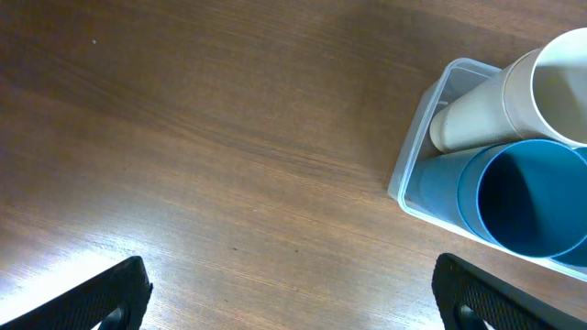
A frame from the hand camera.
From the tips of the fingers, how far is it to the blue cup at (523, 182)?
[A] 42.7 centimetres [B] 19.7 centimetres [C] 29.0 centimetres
C
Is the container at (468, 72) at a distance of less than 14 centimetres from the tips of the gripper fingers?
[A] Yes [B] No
B
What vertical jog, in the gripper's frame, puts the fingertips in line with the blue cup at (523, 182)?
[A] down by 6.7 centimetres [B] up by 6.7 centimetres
A
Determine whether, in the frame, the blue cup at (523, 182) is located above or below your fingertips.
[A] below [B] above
B
